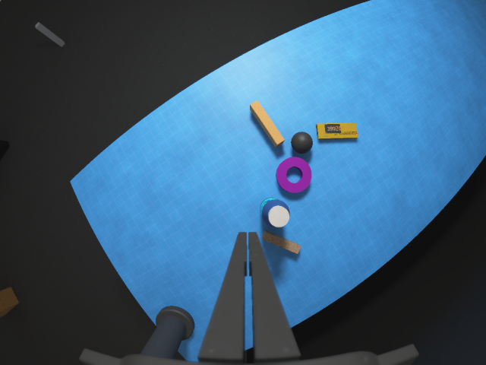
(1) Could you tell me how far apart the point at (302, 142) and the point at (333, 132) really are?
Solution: roughly 0.085 m
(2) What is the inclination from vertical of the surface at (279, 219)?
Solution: roughly 90 deg
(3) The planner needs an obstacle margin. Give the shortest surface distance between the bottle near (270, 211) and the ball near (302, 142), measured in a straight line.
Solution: roughly 0.097 m
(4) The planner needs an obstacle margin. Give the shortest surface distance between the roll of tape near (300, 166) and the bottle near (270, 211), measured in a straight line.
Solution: roughly 0.022 m
